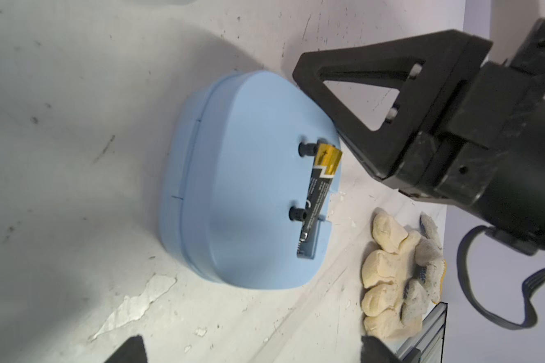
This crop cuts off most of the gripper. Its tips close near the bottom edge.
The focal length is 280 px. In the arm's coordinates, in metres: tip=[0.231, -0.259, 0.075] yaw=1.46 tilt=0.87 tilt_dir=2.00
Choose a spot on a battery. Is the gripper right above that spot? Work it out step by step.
Battery: at (319, 192)
Spot straight below the gripper: (173, 301)
Gap right in the picture ≈ 0.057 m
Gap up in the picture ≈ 0.049 m
Picture right, in the arm's axes = (cos(yaw), sin(yaw)) = (cos(1.46), sin(1.46)) = (0.111, 0.994)
Picture up, in the arm's axes = (-sin(yaw), cos(yaw)) = (-0.994, 0.111)
Move = gap right × picture right + gap up × picture up = 0.057 × (0.111, 0.994) + 0.049 × (-0.994, 0.111) = (-0.042, 0.062) m
Target = tip + move = (0.231, -0.259) + (-0.042, 0.062) = (0.189, -0.197) m
Length of the move = √((-0.042)² + 0.062²) = 0.075 m
Lined up (within 0.02 m)? 0.075 ≥ 0.02, so no
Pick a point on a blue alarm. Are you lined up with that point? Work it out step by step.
Blue alarm: at (244, 184)
Spot straight below the gripper: (173, 301)
Gap right in the picture ≈ 0.010 m
Gap up in the picture ≈ 0.053 m
Picture right, in the arm's axes = (cos(yaw), sin(yaw)) = (cos(1.46), sin(1.46)) = (0.111, 0.994)
Picture up, in the arm's axes = (-sin(yaw), cos(yaw)) = (-0.994, 0.111)
Move = gap right × picture right + gap up × picture up = 0.010 × (0.111, 0.994) + 0.053 × (-0.994, 0.111) = (-0.052, 0.016) m
Target = tip + move = (0.231, -0.259) + (-0.052, 0.016) = (0.179, -0.243) m
Length of the move = √((-0.052)² + 0.016²) = 0.054 m
Lined up (within 0.02 m)? 0.054 ≥ 0.02, so no
